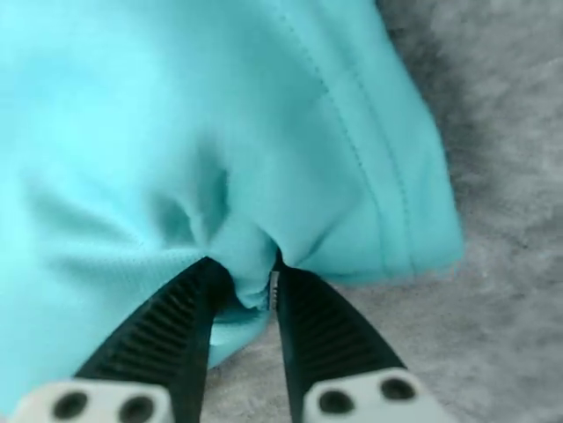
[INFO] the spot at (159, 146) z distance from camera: 11 centimeters
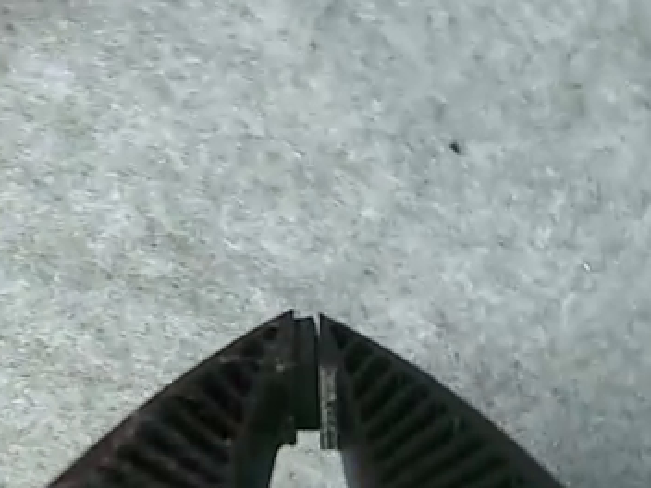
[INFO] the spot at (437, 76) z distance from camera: 19 centimeters
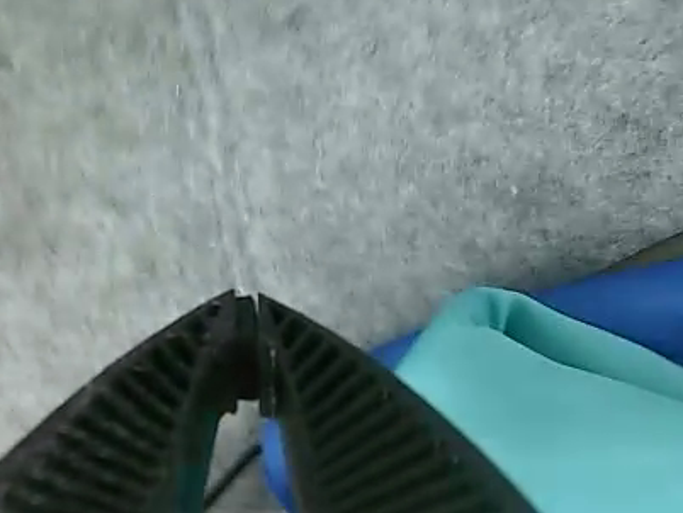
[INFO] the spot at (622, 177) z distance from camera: 22 centimeters
